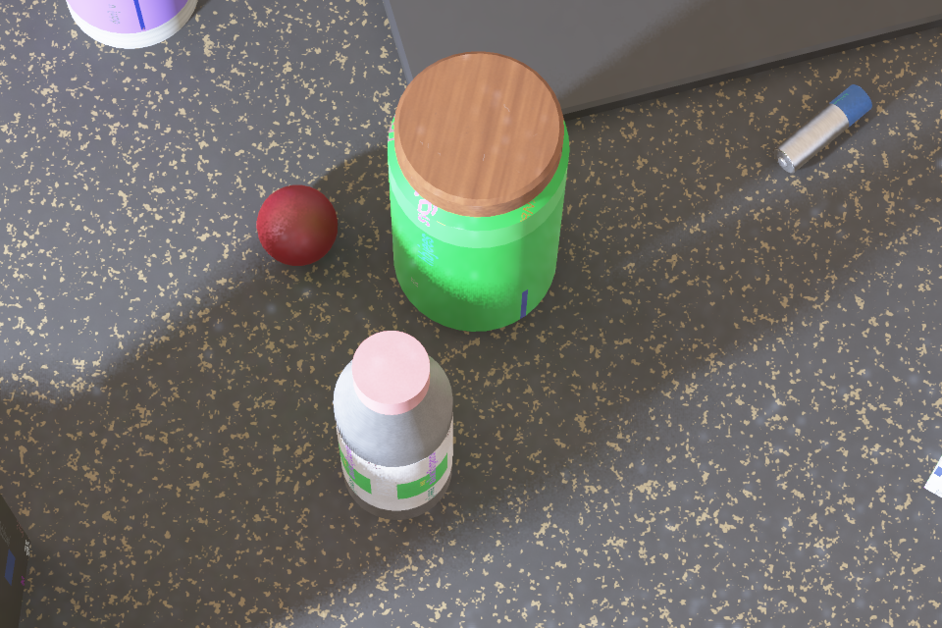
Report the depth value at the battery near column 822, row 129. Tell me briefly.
Roughly 1066 millimeters.
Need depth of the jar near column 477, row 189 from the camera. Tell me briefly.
It's about 914 millimeters away.
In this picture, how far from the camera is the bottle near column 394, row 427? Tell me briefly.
About 914 millimeters.
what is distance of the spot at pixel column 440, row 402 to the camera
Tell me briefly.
925 millimeters, roughly.
